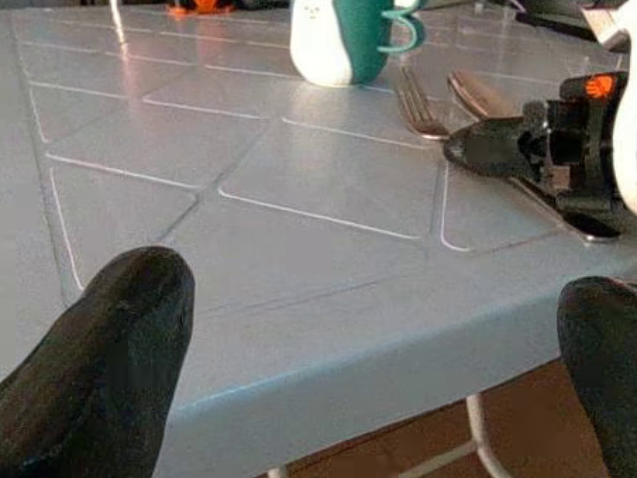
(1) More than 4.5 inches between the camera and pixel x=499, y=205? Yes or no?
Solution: Yes
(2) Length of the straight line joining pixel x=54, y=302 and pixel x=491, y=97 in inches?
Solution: 12 inches
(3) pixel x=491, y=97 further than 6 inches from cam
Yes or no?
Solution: Yes
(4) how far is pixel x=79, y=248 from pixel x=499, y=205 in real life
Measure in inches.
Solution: 7 inches
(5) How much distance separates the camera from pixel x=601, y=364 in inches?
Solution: 3 inches
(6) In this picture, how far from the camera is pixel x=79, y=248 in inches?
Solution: 9 inches
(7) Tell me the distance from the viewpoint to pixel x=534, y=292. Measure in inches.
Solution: 8 inches
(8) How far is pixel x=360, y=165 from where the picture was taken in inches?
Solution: 12 inches
